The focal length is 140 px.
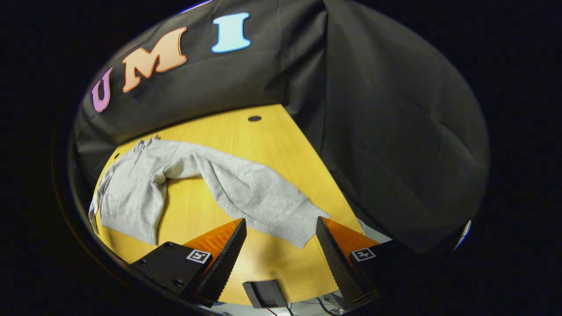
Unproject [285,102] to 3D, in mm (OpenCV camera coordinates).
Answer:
(19, -345, 667)

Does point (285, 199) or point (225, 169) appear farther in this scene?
point (225, 169)

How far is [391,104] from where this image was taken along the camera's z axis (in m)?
0.389

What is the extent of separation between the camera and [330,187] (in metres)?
0.304

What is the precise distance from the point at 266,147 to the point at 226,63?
0.465m

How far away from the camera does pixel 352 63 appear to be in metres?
0.438

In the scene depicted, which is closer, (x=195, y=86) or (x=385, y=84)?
(x=385, y=84)

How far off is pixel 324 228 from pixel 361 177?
708mm

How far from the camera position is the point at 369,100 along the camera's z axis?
48.1 centimetres

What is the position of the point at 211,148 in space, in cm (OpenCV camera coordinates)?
(-21.0, -4.6, 38.5)

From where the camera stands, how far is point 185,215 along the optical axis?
0.232 metres

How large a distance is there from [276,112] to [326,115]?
33.7 centimetres

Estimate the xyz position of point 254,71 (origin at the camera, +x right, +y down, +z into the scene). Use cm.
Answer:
(-11.7, -44.7, 49.3)

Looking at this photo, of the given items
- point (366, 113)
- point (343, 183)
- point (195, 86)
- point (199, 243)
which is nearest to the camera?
point (199, 243)

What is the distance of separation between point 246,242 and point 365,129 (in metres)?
0.676

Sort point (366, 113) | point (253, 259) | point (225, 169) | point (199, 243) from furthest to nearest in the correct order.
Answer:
point (366, 113)
point (225, 169)
point (253, 259)
point (199, 243)

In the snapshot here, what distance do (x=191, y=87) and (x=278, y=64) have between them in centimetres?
40.5

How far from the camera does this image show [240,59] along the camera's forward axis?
42.7 centimetres

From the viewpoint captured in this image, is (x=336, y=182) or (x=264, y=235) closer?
(x=264, y=235)

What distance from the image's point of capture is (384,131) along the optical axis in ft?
1.564

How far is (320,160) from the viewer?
36.9cm

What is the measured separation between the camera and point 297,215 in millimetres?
243

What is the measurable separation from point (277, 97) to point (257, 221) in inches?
24.33
